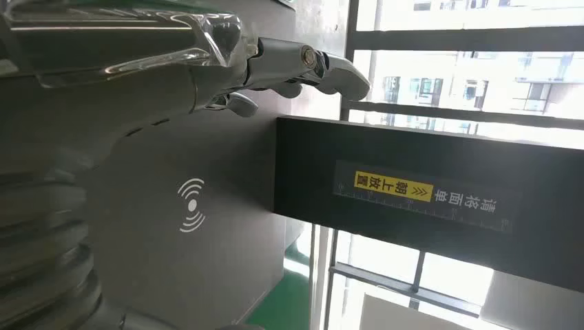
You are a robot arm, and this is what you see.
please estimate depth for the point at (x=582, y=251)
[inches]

~11.7 inches

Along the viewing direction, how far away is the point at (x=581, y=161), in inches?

~11.1 inches

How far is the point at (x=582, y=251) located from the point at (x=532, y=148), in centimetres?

~11.5 centimetres

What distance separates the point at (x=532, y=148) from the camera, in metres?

~0.298 metres

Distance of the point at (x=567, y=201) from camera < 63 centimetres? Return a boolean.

True

